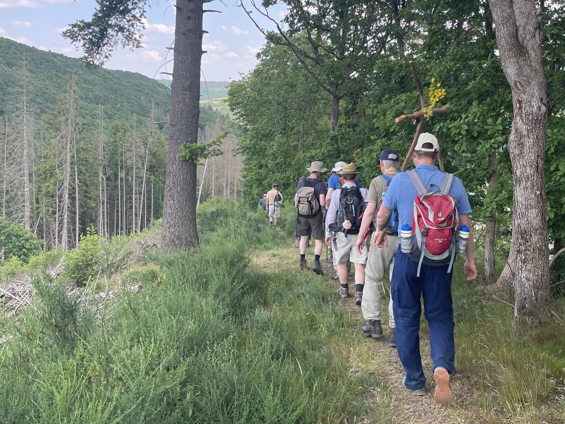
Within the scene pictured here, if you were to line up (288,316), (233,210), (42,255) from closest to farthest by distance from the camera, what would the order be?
(288,316) → (42,255) → (233,210)

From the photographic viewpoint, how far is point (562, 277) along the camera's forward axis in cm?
493

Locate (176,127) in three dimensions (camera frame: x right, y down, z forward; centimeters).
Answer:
(-211, -169, 754)

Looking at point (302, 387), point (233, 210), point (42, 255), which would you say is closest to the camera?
point (302, 387)

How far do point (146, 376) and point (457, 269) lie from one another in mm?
5369

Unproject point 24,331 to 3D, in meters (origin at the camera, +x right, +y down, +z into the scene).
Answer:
(-2.35, 1.09, 3.44)

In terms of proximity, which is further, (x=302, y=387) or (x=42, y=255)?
(x=42, y=255)

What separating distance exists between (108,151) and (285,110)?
57996 mm

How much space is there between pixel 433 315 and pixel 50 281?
384cm

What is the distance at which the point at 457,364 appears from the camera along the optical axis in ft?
11.0

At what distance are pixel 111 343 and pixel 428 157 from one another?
2.95 meters

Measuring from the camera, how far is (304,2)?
10.8m

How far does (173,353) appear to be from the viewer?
8.11 ft

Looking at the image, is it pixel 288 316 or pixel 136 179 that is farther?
pixel 136 179

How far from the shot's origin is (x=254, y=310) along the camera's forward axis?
4.95m

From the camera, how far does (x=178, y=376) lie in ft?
7.66

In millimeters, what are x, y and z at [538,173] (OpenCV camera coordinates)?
(2470, -367, 3637)

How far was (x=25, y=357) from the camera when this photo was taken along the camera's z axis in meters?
3.00

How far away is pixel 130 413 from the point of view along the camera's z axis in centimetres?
198

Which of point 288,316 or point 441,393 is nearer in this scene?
point 441,393

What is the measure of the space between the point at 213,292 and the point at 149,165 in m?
71.2

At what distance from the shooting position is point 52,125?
56.5 metres

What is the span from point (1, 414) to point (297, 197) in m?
6.19
